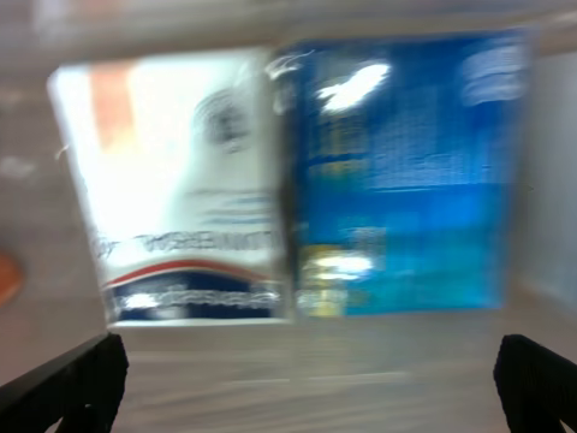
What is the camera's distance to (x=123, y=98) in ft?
0.464

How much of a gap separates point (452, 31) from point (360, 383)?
7.23 inches

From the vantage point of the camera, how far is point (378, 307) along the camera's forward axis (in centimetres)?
16.2

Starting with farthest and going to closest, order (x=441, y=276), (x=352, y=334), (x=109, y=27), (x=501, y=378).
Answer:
(x=352, y=334) → (x=109, y=27) → (x=441, y=276) → (x=501, y=378)

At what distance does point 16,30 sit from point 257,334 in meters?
0.186

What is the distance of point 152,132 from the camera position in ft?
0.472

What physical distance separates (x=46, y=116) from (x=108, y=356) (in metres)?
0.146

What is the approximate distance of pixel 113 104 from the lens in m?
0.143

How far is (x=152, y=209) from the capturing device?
153 millimetres

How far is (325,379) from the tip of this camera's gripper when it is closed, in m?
0.137

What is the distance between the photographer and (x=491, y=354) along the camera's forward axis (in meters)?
0.206

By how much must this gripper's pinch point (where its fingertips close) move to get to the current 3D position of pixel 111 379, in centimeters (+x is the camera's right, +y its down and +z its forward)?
(-4.5, 0.3, -0.3)

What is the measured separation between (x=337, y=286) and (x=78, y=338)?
0.157 metres

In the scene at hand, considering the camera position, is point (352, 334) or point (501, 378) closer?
point (501, 378)

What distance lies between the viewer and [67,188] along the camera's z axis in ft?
0.650

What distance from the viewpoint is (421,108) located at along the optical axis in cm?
13.7

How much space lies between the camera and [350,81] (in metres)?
0.135

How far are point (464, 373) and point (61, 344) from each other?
226mm

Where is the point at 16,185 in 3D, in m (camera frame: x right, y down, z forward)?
(-0.136, -0.015, 0.200)

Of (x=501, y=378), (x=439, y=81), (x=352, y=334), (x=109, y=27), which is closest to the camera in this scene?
(x=501, y=378)

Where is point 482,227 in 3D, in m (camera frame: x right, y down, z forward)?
(0.076, 0.004, 0.149)

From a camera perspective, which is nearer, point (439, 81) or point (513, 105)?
point (439, 81)

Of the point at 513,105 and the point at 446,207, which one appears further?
the point at 513,105

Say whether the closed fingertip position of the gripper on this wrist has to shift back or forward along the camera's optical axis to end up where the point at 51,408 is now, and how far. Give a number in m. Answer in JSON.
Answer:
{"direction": "back", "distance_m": 0.022}

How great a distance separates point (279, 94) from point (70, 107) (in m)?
0.077

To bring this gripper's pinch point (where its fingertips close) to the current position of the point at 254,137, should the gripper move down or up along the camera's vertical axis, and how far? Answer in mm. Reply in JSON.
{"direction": "up", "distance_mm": 63}

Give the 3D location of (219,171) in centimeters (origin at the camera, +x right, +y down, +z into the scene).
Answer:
(-2.5, -1.7, 14.5)
